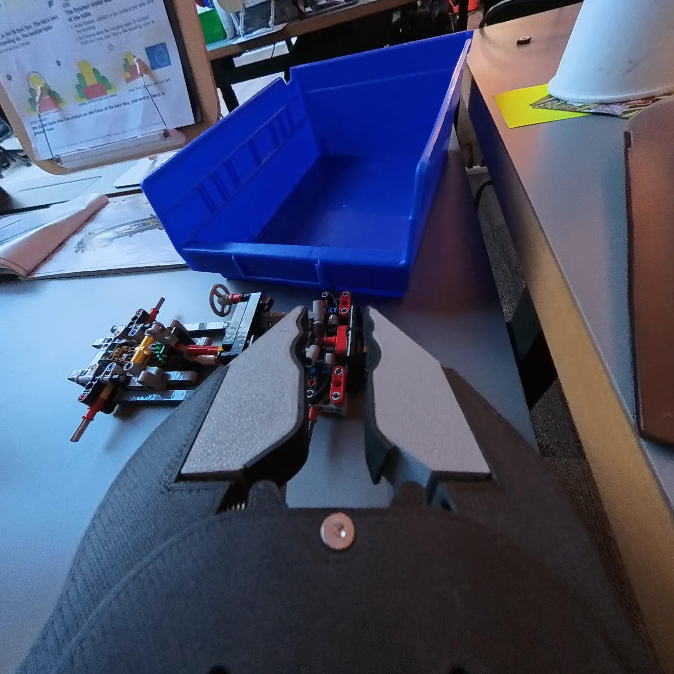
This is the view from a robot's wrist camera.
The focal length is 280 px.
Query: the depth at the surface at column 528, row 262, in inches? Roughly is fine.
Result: 7 inches, roughly.
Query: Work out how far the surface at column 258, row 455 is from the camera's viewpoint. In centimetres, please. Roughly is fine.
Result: I'd say 7 centimetres.
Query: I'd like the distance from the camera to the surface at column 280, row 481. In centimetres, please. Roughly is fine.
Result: Looks like 7 centimetres.
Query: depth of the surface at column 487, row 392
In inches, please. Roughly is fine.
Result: Somewhere near 7 inches.
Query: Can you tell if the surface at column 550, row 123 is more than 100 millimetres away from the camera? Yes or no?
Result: Yes.
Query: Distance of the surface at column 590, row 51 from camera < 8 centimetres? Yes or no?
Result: No.
